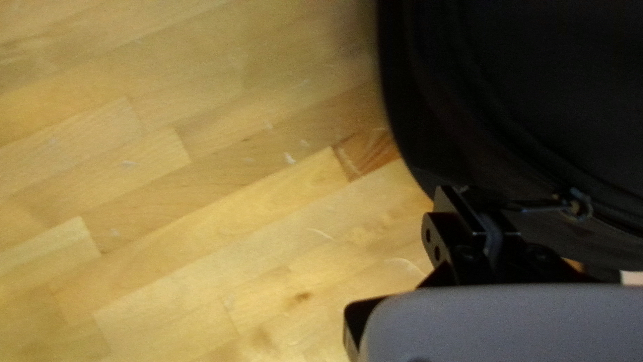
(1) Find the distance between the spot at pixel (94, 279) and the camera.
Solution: 21.6 centimetres.
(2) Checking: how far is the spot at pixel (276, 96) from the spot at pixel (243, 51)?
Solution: 3.6 centimetres.
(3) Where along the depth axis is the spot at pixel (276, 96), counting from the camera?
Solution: 23.1 centimetres.
